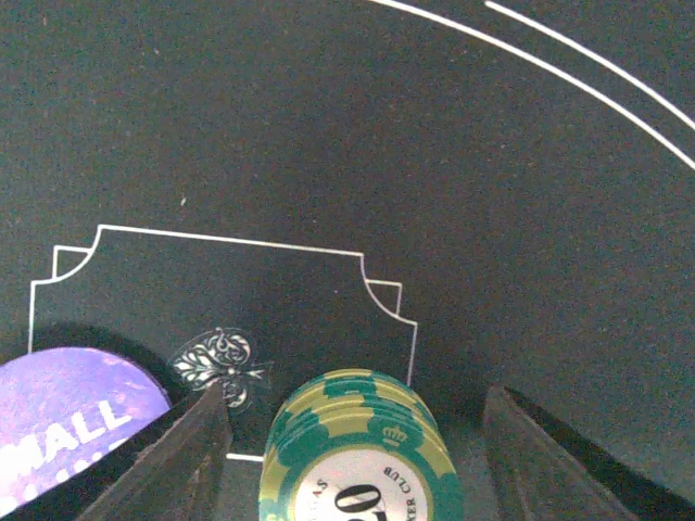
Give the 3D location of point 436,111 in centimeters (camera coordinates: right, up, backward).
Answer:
(2.0, 3.3, -9.2)

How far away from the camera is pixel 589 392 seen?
0.10m

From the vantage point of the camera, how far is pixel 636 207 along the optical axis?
9.4cm

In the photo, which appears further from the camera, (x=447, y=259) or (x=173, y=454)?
(x=447, y=259)

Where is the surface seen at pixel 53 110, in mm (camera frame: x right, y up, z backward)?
(-63, 33, -91)

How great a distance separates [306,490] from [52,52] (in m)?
0.10

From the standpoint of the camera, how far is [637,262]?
95mm

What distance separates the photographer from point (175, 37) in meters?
0.09

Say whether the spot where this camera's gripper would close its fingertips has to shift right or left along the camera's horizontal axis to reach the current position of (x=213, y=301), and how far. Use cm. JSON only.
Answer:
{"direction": "left", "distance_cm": 3.2}

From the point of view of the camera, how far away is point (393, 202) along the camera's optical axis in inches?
3.68

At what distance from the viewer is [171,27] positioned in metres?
0.09

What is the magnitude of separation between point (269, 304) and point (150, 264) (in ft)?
0.09

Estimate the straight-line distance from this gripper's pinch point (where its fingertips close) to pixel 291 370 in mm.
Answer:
17

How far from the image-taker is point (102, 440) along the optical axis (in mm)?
93

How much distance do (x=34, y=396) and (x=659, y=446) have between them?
5.64 inches

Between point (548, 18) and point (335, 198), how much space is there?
6.0 cm

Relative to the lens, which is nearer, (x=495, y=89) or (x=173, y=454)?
(x=173, y=454)

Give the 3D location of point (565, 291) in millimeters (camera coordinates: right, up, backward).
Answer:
(50, -7, -96)

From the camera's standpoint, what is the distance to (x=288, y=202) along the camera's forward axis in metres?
0.09

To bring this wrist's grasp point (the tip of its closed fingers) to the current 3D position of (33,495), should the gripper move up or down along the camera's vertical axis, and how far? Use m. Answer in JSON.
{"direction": "down", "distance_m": 0.019}

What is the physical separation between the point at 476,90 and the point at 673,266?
60mm

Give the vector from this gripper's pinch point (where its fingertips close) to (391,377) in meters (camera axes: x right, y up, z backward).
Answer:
(0.008, 0.007, -0.001)

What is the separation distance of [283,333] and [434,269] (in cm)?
3.7

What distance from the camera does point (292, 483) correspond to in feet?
0.27

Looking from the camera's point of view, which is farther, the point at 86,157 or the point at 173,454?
the point at 86,157
